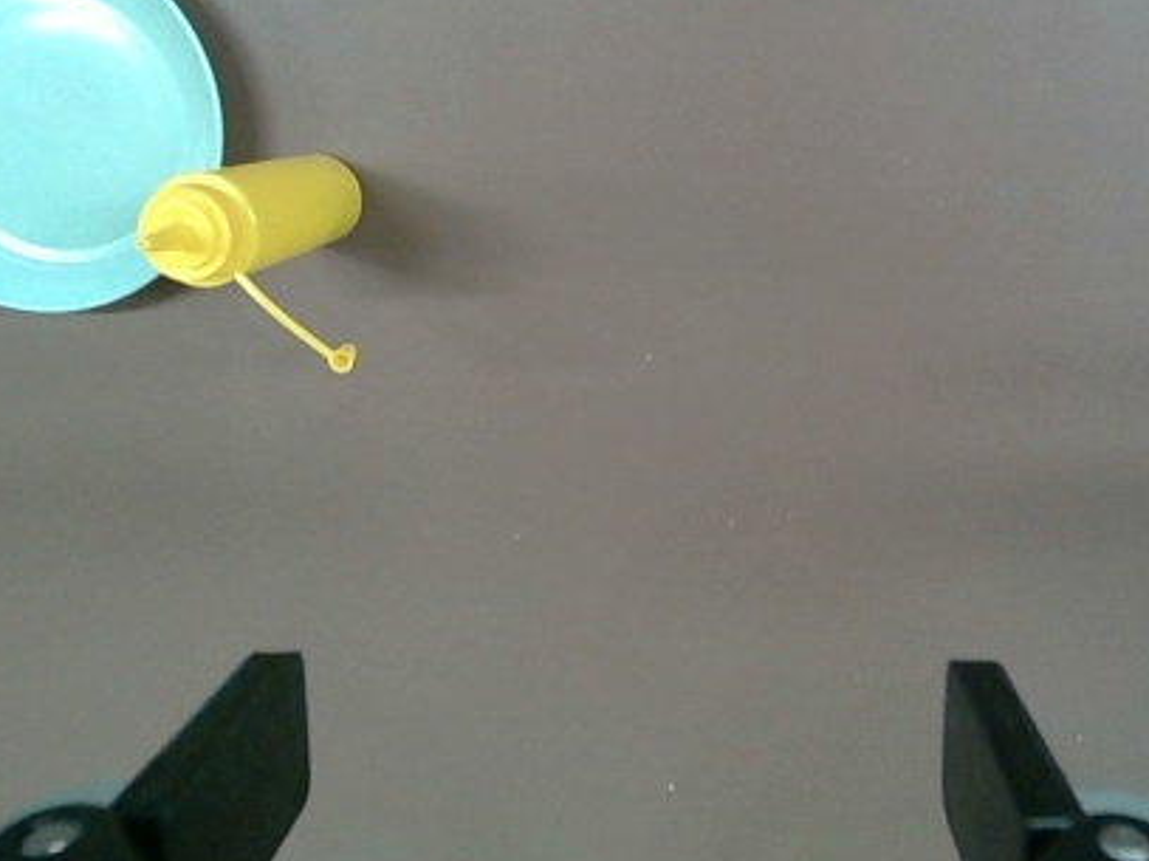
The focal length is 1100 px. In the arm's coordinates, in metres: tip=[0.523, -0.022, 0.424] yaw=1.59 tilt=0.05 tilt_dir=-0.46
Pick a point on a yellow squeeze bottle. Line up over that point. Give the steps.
Yellow squeeze bottle: pixel (213, 227)
Where the gripper would land: (696, 272)
Error right in the image ~ -0.187 m
Error up in the image ~ 0.043 m
Image right, in the arm's axes = (cos(yaw), sin(yaw)) = (cos(1.59), sin(1.59)) = (-0.019, 1.000)
Image up, in the arm's axes = (-sin(yaw), cos(yaw)) = (-1.000, -0.019)
Move = error right * image right + error up * image up = -0.187 * (-0.019, 1.000) + 0.043 * (-1.000, -0.019) = (-0.039, -0.188) m
Goal = tip + move = (0.523, -0.022) + (-0.039, -0.188) = (0.484, -0.210) m
Distance to move = sqrt((-0.039)**2 + (-0.188)**2) = 0.192 m
Lined up to begin with (within 0.02 m)? 0.192 >= 0.02, so no
